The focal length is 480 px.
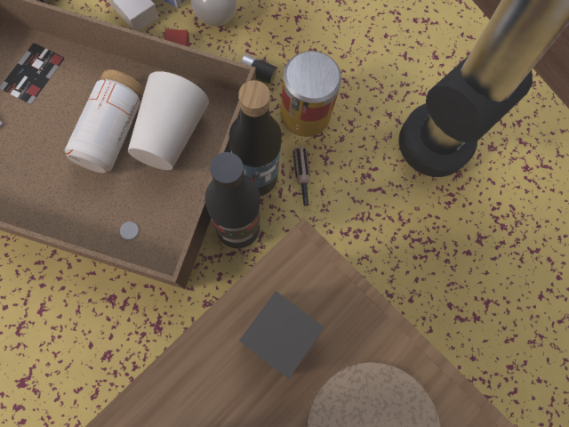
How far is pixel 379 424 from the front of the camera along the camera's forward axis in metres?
0.33

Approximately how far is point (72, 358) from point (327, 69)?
485mm

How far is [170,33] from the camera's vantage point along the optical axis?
27.98 inches

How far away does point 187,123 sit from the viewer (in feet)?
2.06

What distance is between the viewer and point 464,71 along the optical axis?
52.2 cm

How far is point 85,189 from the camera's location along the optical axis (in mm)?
661

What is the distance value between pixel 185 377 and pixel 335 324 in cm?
11.3

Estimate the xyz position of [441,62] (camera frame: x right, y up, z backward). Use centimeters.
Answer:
(24.3, 23.4, -74.4)

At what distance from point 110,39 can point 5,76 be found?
167 mm

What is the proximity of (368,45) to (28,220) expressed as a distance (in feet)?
1.82

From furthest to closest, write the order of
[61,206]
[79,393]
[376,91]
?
[376,91]
[61,206]
[79,393]

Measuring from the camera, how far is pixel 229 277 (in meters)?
0.64

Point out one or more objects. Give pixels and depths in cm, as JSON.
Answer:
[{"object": "battery", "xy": [262, 68], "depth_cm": 69.8}, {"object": "can", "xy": [309, 92], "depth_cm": 59.7}, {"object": "cube", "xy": [282, 334], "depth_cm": 31.1}]

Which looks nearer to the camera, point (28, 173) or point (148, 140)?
point (148, 140)

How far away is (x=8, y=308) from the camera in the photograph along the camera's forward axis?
0.62 metres

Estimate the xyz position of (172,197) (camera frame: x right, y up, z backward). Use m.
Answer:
(-0.155, 0.023, -0.664)

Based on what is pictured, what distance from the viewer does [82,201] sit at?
65.7 centimetres
